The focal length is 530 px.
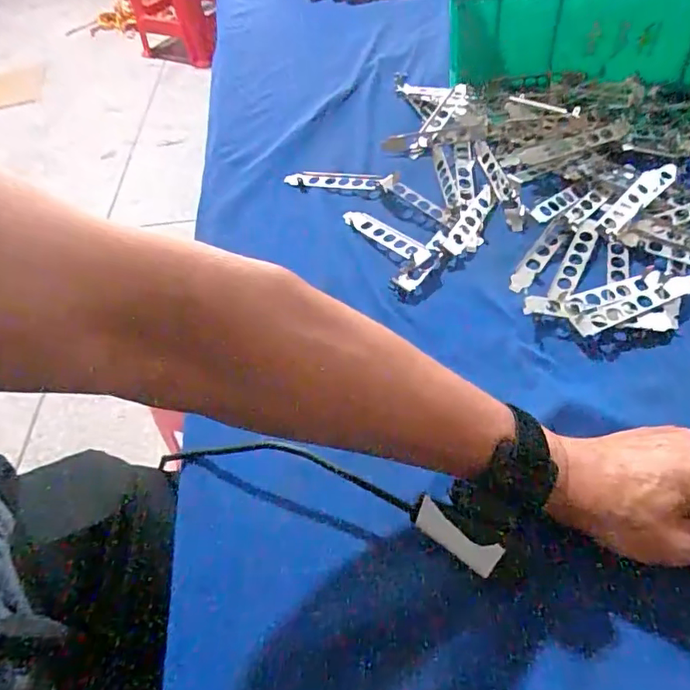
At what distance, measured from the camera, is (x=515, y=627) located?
31.7cm

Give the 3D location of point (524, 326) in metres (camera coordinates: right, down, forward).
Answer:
(0.147, -0.016, 0.422)

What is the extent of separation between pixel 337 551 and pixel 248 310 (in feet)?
0.637

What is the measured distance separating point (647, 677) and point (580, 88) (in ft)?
1.851

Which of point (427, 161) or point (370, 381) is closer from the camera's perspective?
point (370, 381)

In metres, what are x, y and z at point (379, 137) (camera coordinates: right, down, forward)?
(0.040, -0.240, 0.590)

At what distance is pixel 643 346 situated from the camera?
398 mm

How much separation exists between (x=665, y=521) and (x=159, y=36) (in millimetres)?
2752

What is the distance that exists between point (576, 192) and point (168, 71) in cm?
235.3

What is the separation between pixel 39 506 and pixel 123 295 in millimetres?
306

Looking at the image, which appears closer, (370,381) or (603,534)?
(370,381)

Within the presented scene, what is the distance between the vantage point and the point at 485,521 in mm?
316

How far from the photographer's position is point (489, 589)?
0.327 m

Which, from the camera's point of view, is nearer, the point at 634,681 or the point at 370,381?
the point at 370,381

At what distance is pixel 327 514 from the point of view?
36.4 cm

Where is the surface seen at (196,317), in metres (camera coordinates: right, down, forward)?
(-0.061, -0.013, 0.229)

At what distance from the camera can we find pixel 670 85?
58.3cm

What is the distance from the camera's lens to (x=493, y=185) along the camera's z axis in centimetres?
53.5

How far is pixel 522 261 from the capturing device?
46.8cm

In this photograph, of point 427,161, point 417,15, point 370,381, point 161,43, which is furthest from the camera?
point 161,43

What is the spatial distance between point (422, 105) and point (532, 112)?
14.5 cm

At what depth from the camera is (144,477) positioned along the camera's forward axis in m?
0.501

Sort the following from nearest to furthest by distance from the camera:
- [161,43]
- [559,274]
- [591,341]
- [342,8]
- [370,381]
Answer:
1. [370,381]
2. [591,341]
3. [559,274]
4. [342,8]
5. [161,43]
